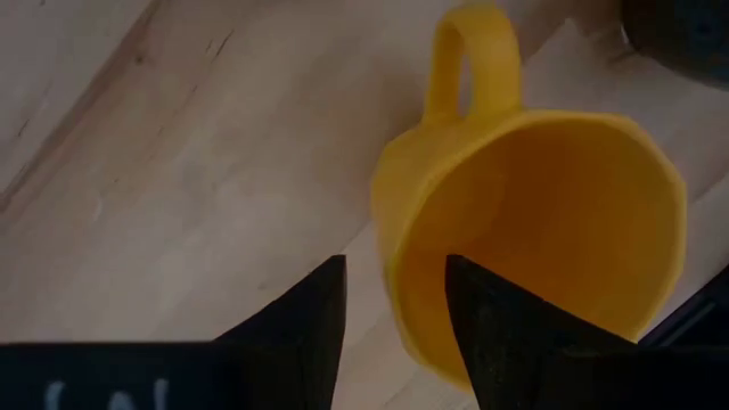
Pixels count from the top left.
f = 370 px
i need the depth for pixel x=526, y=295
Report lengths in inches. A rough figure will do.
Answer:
The depth is 3 inches.
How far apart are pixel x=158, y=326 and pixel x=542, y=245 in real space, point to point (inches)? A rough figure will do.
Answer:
It's about 8 inches.
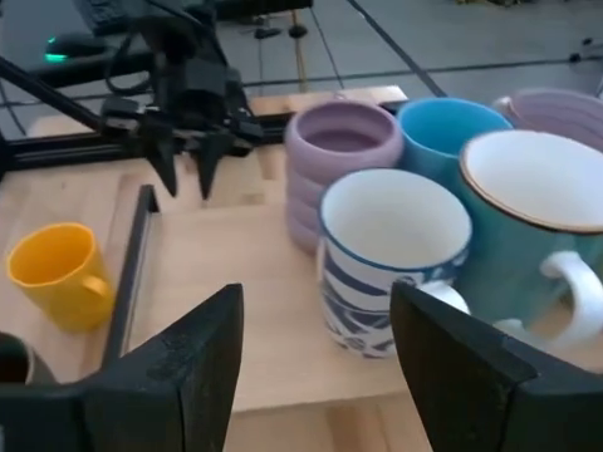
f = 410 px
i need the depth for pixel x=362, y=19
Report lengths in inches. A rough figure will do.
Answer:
The depth is 138 inches.
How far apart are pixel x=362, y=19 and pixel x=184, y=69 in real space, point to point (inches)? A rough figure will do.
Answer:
It's about 139 inches.
